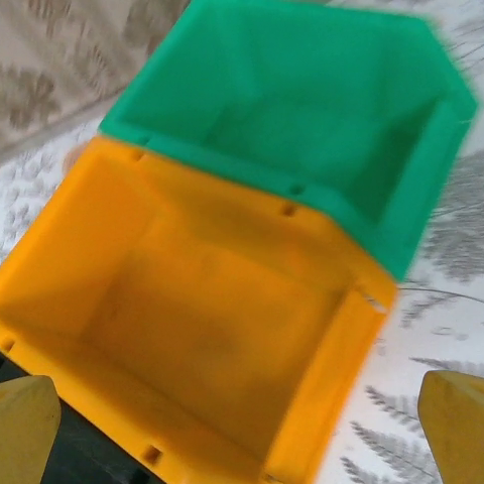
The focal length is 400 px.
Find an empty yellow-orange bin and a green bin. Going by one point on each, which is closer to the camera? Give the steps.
Empty yellow-orange bin: pixel (191, 303), depth ≈ 25.2 cm
Green bin: pixel (312, 101), depth ≈ 28.1 cm
Comparison: 25.2 < 28.1
Answer: empty yellow-orange bin
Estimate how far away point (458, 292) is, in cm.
21.8
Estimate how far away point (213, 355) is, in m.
0.236
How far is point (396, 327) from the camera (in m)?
0.219
